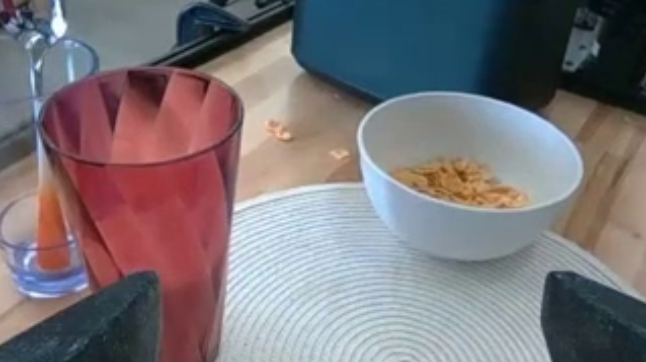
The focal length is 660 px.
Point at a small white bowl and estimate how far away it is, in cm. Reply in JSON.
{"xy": [426, 126], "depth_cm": 49.9}
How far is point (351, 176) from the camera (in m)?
0.528
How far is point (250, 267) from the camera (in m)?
0.437
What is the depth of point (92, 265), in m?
0.301
